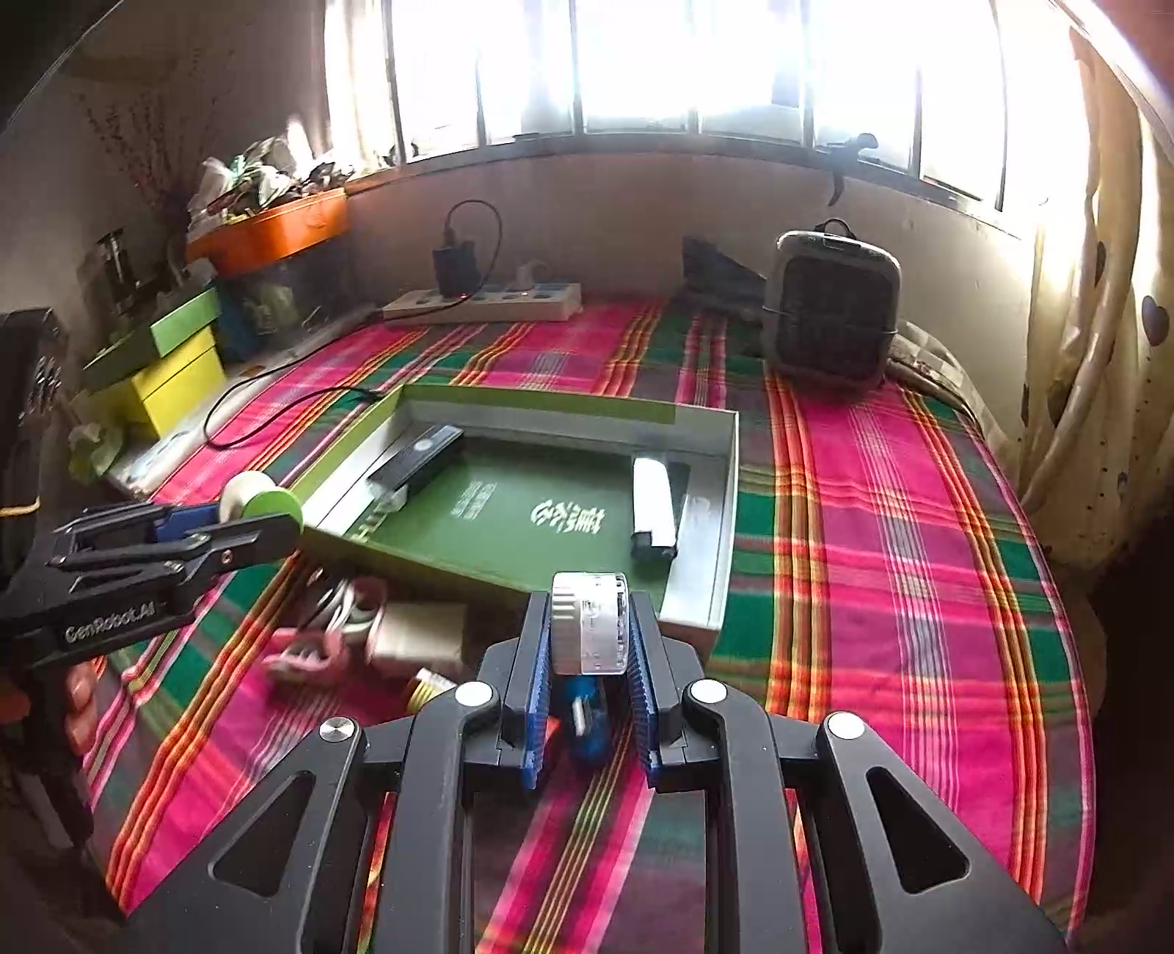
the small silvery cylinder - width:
0.7 in.
